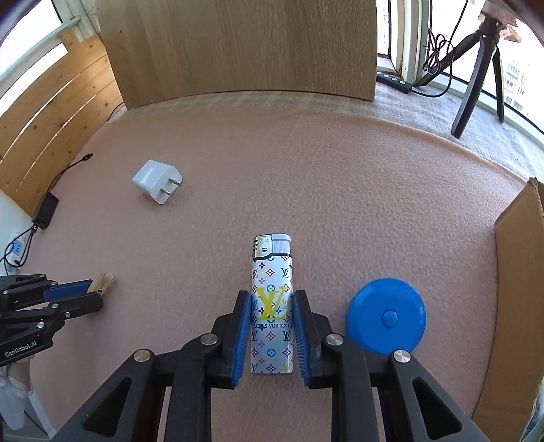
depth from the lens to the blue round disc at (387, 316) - 10.3 cm.
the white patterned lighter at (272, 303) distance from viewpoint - 11.3 cm.
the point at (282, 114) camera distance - 24.0 cm.
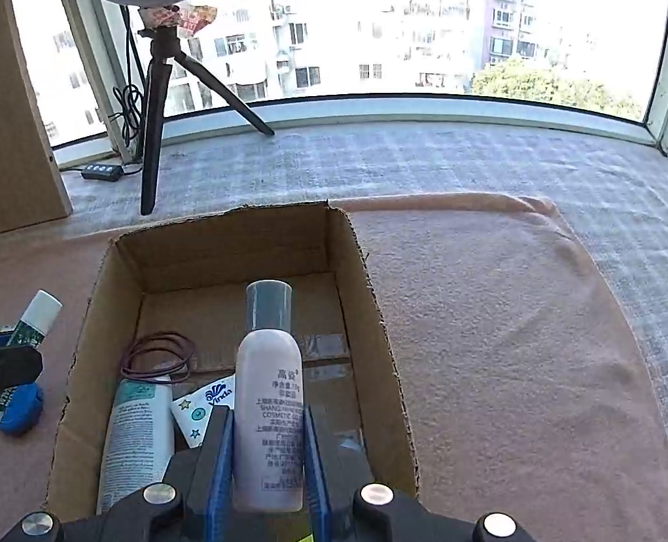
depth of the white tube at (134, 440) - 18.6 cm.
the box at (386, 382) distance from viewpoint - 19.5 cm.
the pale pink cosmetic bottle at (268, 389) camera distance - 11.1 cm.
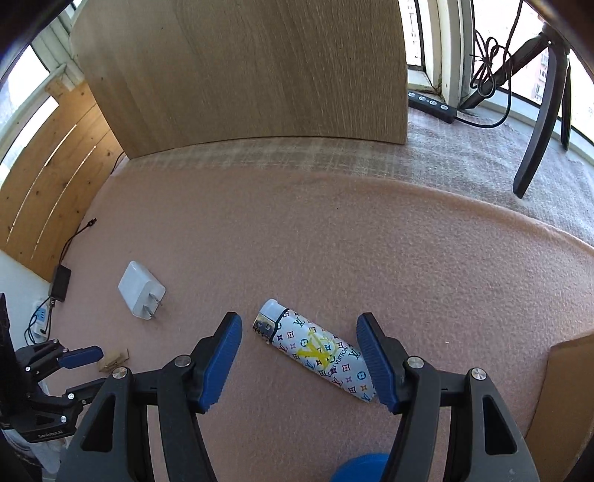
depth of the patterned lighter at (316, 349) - 11.3 cm.
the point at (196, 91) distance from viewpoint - 19.8 cm.
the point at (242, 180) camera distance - 20.7 cm.
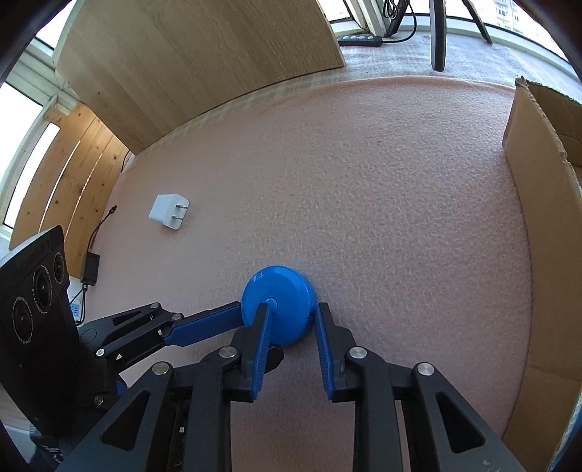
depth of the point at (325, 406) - 11.0 cm.
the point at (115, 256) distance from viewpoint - 31.0 cm.
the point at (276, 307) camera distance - 12.5 cm.
